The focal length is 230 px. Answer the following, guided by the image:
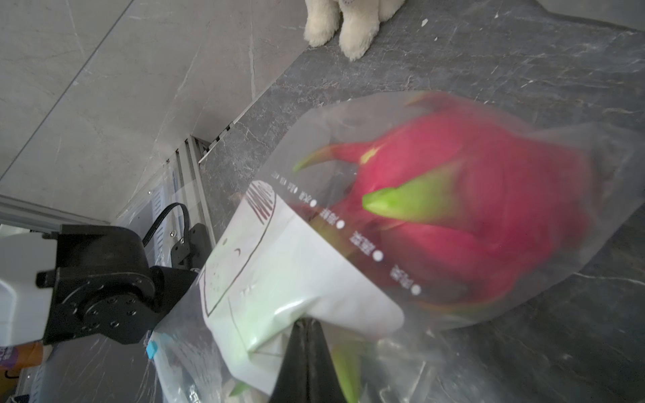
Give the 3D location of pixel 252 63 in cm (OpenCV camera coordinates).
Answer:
(-10.8, -24.1, 42.2)

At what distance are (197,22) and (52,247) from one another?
0.347m

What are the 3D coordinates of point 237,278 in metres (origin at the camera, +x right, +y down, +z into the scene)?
(-0.040, 0.038, 0.121)

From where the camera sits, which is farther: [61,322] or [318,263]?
[61,322]

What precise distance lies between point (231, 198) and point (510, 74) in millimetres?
340

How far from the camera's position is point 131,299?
18.7cm

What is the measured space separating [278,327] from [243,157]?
29.5cm

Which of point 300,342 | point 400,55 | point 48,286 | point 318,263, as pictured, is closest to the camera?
point 300,342

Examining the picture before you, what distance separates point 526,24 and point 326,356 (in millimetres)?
311

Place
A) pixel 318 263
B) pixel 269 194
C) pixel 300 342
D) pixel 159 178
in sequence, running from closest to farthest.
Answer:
pixel 300 342
pixel 318 263
pixel 269 194
pixel 159 178

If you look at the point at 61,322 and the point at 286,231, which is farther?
the point at 61,322

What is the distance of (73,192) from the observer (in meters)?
0.438

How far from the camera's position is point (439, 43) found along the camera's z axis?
248 mm

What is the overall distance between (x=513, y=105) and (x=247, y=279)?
9.72 inches

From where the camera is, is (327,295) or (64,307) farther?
(64,307)

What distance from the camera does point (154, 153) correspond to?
456 millimetres

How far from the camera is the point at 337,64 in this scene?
31.8 centimetres

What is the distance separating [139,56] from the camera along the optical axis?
349 millimetres

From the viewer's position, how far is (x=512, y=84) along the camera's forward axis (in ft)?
0.648

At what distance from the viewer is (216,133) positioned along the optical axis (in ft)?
1.572

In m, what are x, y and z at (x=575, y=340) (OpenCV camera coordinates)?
(0.158, 0.077, 0.134)

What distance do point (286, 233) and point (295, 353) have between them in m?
0.051

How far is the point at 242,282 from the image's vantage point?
11.8 cm
